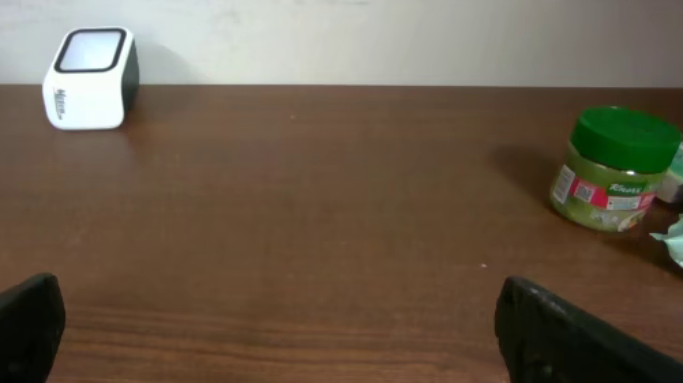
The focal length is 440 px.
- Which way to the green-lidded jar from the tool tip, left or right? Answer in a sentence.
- From the hand's current position, the green-lidded jar is to the right.
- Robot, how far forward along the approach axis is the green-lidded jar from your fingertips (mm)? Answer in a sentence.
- Measured along the approach axis, the fingertips are short of the green-lidded jar by 215 mm.
